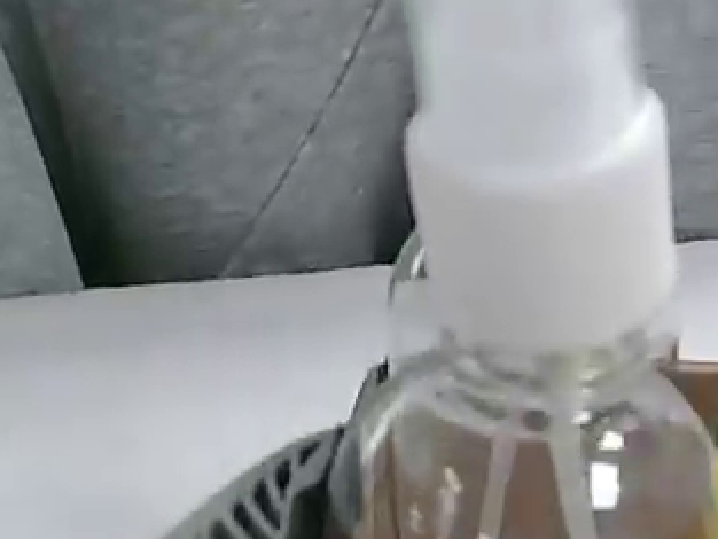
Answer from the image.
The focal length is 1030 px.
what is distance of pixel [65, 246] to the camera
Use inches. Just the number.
14.5

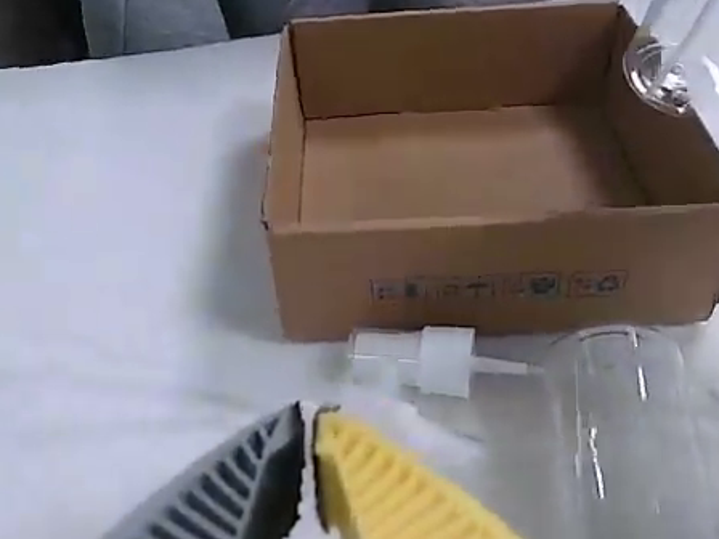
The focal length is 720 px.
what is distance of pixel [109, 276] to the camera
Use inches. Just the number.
12.5

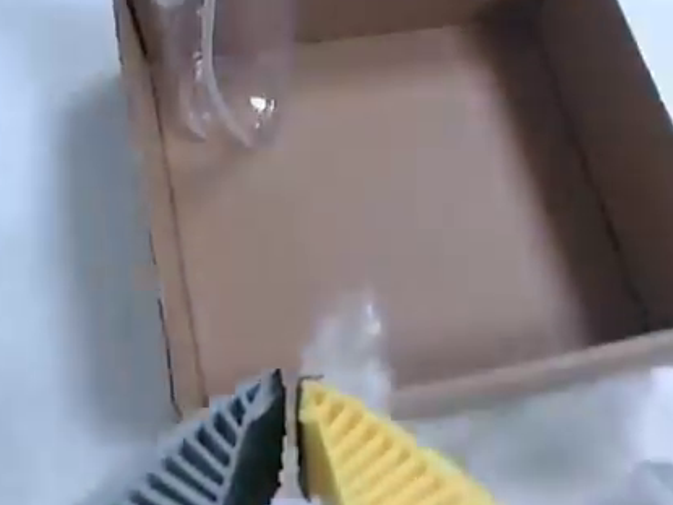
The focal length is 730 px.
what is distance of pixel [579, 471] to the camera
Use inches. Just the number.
9.4

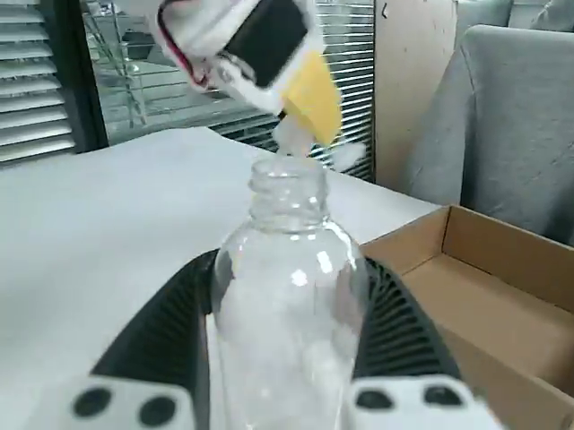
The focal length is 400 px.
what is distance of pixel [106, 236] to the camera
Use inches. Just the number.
17.2

